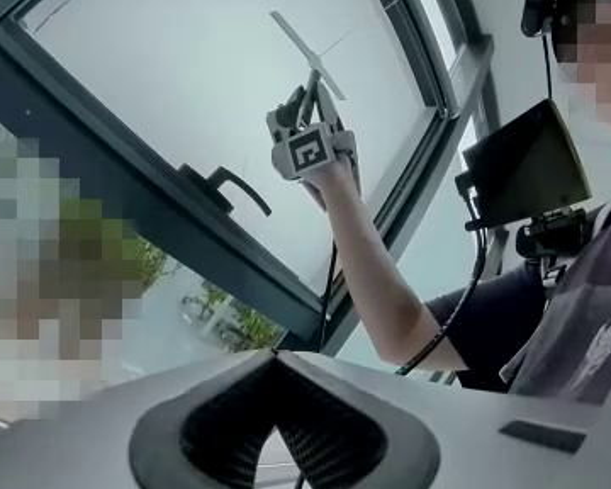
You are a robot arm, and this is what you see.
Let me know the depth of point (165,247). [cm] Approx. 34.7 cm.
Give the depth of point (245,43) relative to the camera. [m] Approx. 0.380 m.
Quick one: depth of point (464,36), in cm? Approx. 96.0 cm.
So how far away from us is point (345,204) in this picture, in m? Approx. 0.319 m.
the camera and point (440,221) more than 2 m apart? No.
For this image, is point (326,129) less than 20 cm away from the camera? No.
